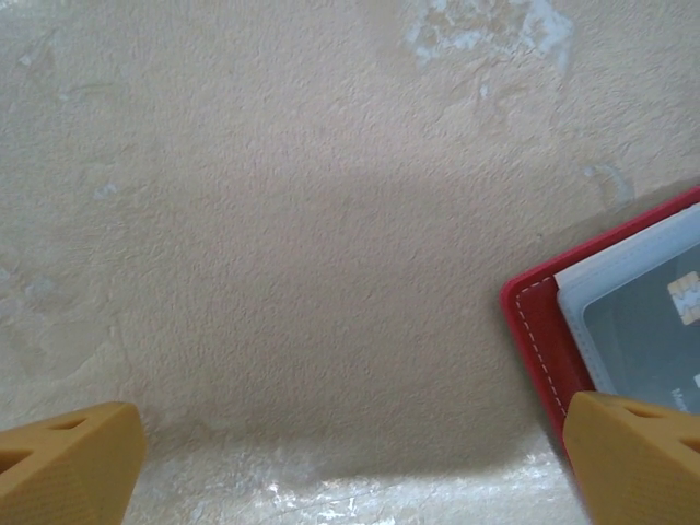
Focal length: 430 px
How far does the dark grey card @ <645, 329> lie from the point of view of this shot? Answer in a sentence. The dark grey card @ <645, 329> sits about 10.0 centimetres away.
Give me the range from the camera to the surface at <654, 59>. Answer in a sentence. That's 10.8 centimetres.
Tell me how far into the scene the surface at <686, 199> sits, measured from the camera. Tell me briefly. Maybe 10.6 centimetres.
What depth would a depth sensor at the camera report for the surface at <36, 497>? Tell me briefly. Depth: 6.5 centimetres.
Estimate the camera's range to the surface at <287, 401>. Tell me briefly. About 10.6 centimetres from the camera.
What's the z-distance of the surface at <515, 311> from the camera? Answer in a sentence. The surface at <515, 311> sits about 10.3 centimetres away.
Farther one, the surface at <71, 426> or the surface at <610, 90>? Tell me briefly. The surface at <610, 90>, by depth.
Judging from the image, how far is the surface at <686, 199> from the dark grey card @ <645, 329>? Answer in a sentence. The distance is about 3.5 centimetres.
